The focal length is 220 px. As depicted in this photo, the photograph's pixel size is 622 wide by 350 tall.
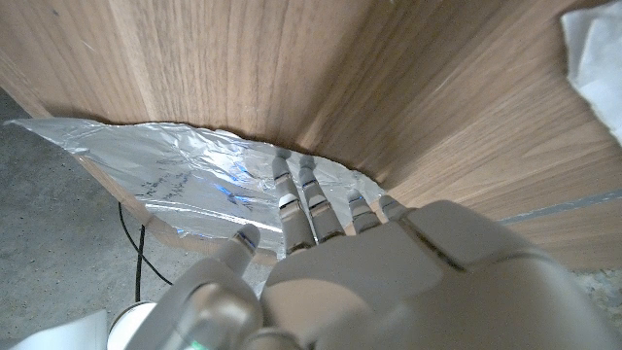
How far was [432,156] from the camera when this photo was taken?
6.49 inches

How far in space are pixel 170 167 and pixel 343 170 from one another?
0.15 m

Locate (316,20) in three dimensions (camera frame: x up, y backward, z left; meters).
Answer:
(0.067, -0.099, -0.005)

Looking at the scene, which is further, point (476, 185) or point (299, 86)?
point (476, 185)

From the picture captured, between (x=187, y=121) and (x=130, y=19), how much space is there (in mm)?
65

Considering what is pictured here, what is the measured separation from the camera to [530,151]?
14.8 cm

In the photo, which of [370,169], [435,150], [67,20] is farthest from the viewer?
[370,169]

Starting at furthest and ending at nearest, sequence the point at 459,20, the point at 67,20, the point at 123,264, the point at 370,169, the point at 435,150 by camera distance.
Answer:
the point at 123,264 → the point at 370,169 → the point at 435,150 → the point at 67,20 → the point at 459,20

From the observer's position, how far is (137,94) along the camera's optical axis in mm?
148

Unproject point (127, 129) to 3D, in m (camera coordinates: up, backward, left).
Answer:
(0.035, -0.161, 0.133)

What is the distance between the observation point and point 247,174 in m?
0.18

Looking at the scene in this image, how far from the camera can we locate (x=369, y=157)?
176mm

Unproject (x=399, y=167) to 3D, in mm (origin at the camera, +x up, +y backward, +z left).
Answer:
(10, -181, -78)

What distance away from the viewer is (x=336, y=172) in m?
0.18

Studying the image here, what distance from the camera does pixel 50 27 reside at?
11.7cm

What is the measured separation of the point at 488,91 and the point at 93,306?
866mm

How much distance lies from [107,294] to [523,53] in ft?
2.85

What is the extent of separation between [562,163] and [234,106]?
0.23 m

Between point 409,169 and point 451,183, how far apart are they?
0.04 metres

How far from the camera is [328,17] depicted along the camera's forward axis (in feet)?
0.32

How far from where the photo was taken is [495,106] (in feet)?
0.41

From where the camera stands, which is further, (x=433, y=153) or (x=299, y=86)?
(x=433, y=153)

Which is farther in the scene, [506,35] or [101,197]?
[101,197]
